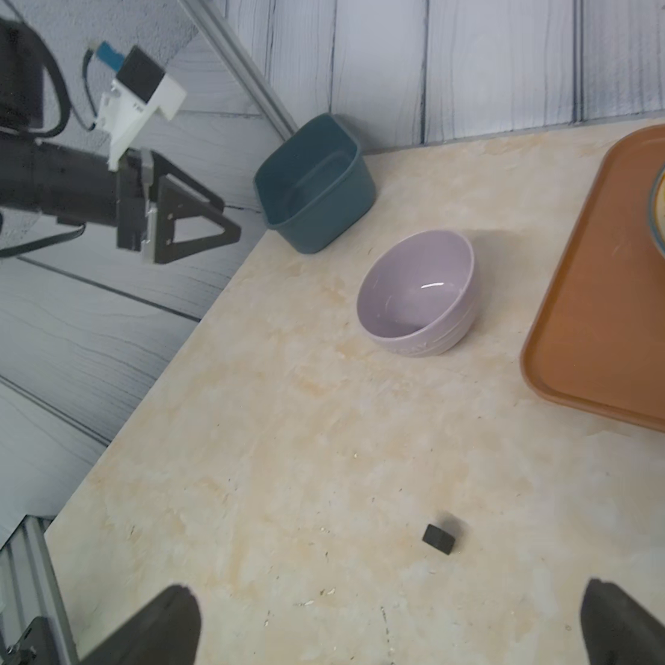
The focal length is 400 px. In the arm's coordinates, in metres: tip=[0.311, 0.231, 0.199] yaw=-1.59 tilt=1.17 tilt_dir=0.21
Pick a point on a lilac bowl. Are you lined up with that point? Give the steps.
Lilac bowl: at (417, 303)
Going straight down, the gripper lands at: (555, 651)
Offset right in the image ≈ -0.064 m
Offset up in the image ≈ 0.260 m
Image right, in the arm's axes = (cos(yaw), sin(yaw)) = (cos(-1.59), sin(-1.59)) = (-0.019, -1.000)
Image up, in the arm's axes = (-sin(yaw), cos(yaw)) = (1.000, -0.019)
Move = offset right × image right + offset up × image up = -0.064 × (-0.019, -1.000) + 0.260 × (1.000, -0.019) = (0.261, 0.059) m
New position = tip + move = (0.311, 0.231) + (0.261, 0.059) = (0.572, 0.290) m
Distance to move = √(0.261² + 0.059²) = 0.268 m
Lined up (within 0.02 m)? 0.268 ≥ 0.02, so no
